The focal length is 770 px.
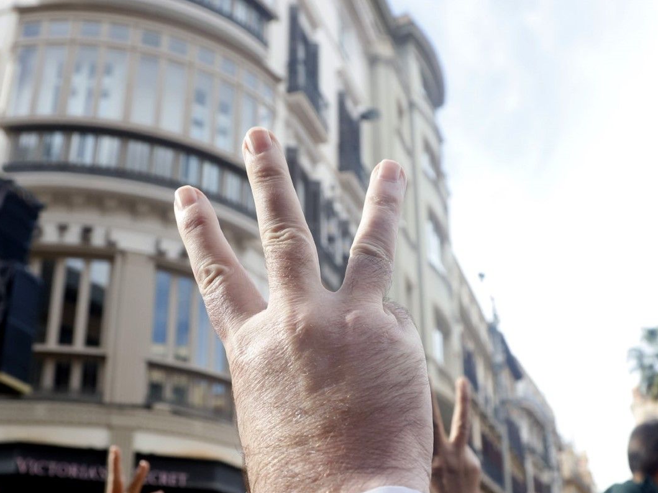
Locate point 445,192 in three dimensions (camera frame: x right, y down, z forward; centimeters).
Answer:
(490, -226, 3252)

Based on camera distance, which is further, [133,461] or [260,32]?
[260,32]

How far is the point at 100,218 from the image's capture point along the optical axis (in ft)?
44.1

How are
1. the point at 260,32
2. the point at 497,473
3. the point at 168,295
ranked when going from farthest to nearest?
the point at 497,473, the point at 260,32, the point at 168,295

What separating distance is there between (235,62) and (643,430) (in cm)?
1338

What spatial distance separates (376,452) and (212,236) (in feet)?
1.40

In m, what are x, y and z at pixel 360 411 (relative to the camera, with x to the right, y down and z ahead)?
(0.03, 0.18, 0.82)

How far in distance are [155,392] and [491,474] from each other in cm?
2218

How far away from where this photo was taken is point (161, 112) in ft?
47.2

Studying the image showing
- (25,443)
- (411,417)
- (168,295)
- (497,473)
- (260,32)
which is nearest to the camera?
(411,417)

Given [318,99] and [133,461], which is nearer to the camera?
[133,461]

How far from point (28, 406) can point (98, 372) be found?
126 centimetres

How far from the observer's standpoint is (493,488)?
100 feet

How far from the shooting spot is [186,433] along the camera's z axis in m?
12.6

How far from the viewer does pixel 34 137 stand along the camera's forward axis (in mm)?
13759

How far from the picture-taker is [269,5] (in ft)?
56.6

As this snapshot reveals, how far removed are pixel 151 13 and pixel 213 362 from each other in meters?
6.77

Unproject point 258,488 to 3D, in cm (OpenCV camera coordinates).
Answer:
(-8, 27, 84)

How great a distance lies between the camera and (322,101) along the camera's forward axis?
784 inches

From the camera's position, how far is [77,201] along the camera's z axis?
13.4 m

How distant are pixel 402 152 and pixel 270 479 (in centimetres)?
2616

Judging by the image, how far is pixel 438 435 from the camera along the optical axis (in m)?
1.96

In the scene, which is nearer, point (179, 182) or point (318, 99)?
point (179, 182)
